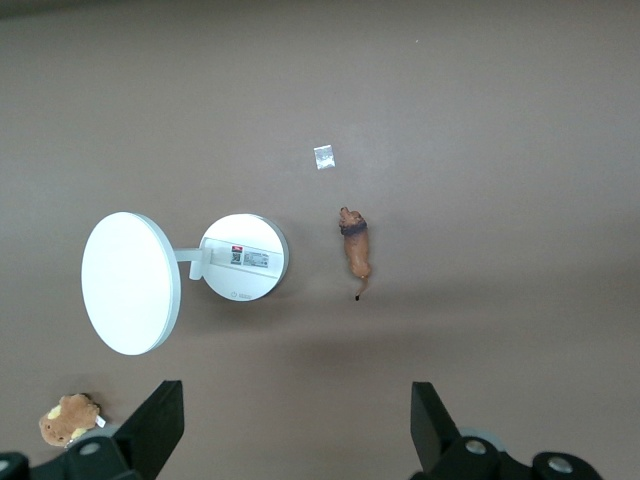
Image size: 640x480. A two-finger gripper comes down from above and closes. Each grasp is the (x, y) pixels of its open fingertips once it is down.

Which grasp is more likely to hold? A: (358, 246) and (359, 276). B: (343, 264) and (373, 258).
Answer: B

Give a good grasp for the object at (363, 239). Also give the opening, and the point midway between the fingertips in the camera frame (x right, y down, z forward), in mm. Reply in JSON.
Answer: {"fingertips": [[335, 236], [375, 234]], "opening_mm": 50, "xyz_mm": [41, -11, 492]}

